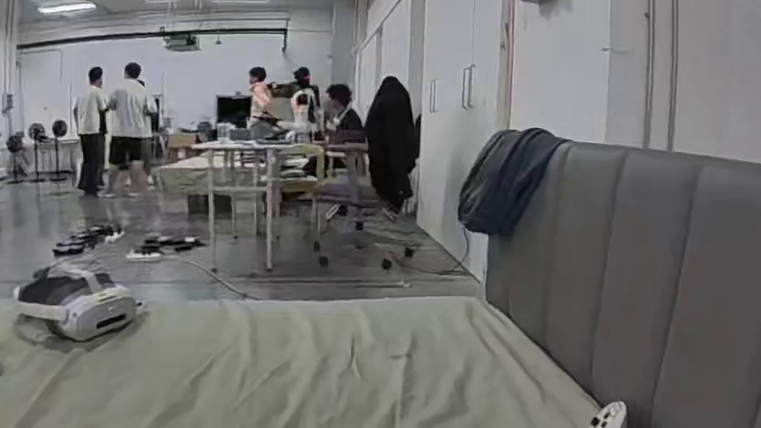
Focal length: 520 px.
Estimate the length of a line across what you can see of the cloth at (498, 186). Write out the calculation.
Real span ≈ 23.0 cm
Edge pixels: (475, 231), (529, 129)
Apparent span = sqrt((529 - 475)^2 + (231 - 129)^2) = 115 px
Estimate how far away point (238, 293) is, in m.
2.695
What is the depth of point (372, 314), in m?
1.084
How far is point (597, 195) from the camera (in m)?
0.729
